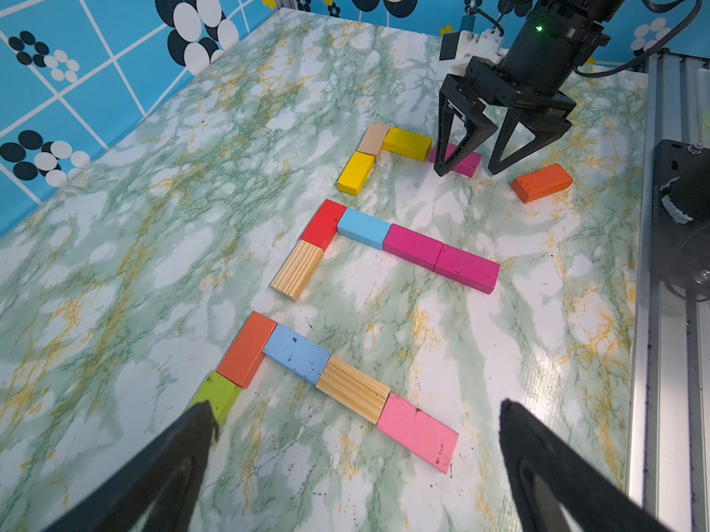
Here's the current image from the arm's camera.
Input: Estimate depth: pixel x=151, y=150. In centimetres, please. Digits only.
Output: 44.5
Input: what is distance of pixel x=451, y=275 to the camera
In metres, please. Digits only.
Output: 0.313
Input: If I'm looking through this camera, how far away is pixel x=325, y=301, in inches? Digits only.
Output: 12.6
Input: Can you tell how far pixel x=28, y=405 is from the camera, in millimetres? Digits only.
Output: 288
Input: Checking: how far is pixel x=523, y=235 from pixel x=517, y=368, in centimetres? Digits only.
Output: 14.1
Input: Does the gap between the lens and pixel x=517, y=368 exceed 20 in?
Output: no
